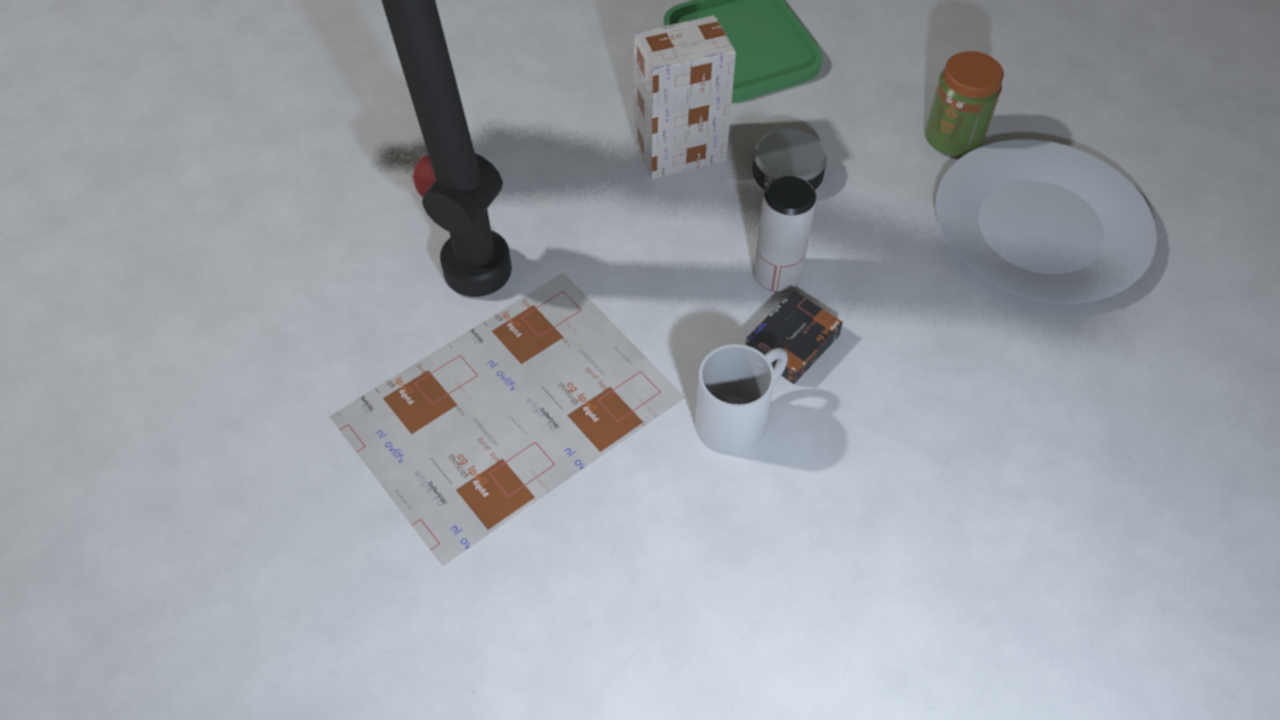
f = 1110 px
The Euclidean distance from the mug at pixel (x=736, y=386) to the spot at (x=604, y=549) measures 21 centimeters.
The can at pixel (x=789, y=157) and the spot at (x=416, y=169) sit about 43 centimeters from each other.
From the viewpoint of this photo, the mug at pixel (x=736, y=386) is 113 centimeters away.
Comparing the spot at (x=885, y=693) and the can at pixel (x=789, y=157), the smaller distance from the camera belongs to the spot at (x=885, y=693).
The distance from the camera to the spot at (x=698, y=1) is 147 centimeters.
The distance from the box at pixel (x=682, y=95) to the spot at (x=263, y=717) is 75 centimeters.
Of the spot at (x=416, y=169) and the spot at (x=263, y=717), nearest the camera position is the spot at (x=263, y=717).
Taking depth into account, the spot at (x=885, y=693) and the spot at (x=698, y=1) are 93 centimeters apart.
